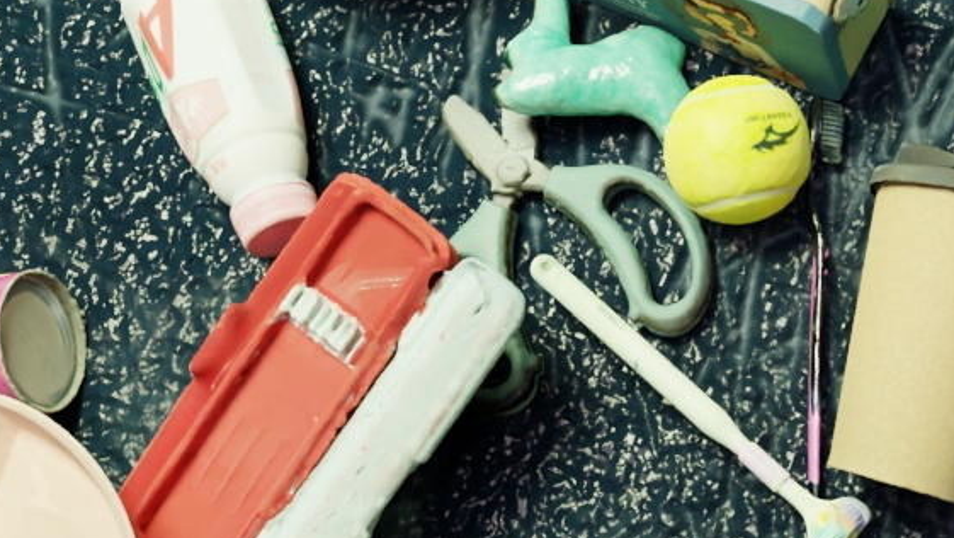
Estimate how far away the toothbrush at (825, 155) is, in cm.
69.2
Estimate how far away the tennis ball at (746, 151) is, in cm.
68.8
